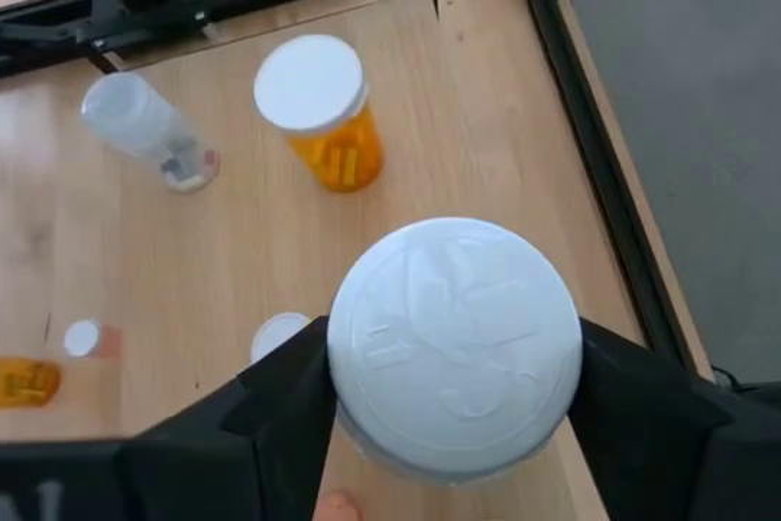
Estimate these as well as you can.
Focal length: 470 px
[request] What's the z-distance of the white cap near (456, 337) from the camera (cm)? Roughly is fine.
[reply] 9 centimetres
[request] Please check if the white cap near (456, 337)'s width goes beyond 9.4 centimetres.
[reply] no
